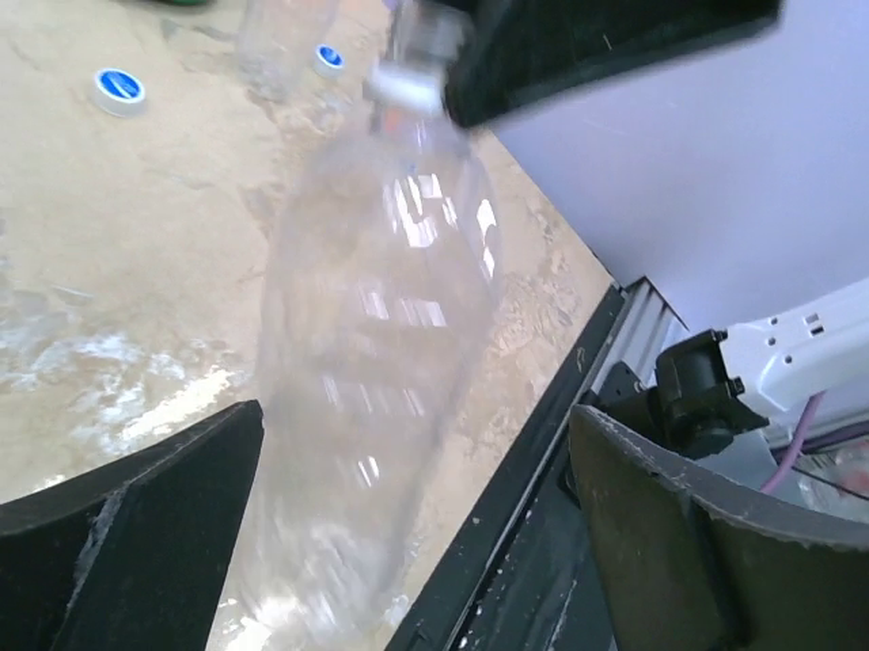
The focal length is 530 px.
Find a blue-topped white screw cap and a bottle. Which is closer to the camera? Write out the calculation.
Blue-topped white screw cap: at (118, 94), depth ≈ 37.2 cm
Bottle: at (281, 33), depth ≈ 42.3 cm
Depths: 37.2 < 42.3
Closer to the camera: blue-topped white screw cap
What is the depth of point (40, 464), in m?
0.256
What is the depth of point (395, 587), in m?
0.334
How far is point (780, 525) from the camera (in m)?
0.070
